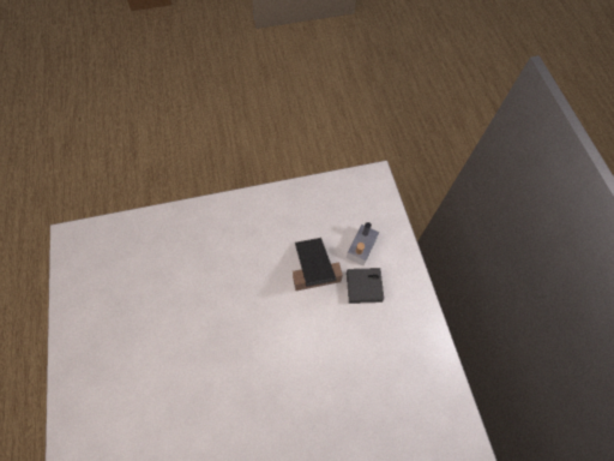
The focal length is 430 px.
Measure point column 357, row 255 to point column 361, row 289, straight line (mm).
78
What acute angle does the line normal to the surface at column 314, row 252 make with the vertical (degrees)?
32
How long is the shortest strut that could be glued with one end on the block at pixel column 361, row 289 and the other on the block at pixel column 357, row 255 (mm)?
14
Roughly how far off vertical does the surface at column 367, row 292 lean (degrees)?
90
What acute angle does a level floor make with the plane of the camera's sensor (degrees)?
25
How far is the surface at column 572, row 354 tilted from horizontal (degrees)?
90
